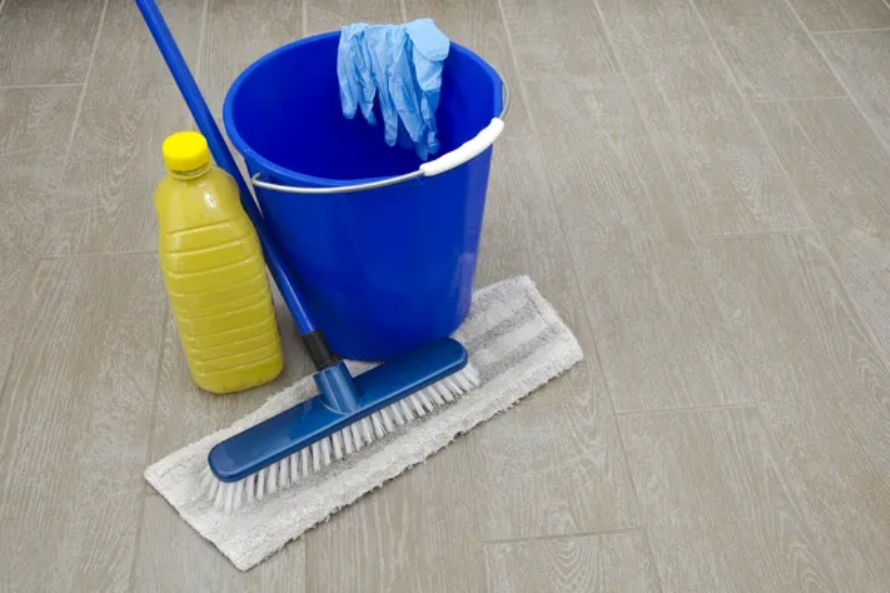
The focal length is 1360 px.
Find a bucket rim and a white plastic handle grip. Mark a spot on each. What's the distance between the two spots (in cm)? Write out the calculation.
Bucket rim: pixel (294, 174), depth ≈ 131.4 cm
White plastic handle grip: pixel (465, 150), depth ≈ 131.2 cm
Gap across the image ≈ 16.6 cm
Depth gap = 131.4 − 131.2 = 0.2 cm
Distance = √(gap across the image² + depth gap²) = √(16.6² + 0.2²) = 16.6 cm
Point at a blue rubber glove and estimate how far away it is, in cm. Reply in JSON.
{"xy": [395, 79], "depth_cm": 144.0}
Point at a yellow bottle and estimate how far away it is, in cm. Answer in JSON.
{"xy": [214, 272], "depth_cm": 138.8}
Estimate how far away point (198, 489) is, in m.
1.428
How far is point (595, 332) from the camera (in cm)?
159.6
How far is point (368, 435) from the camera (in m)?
1.454
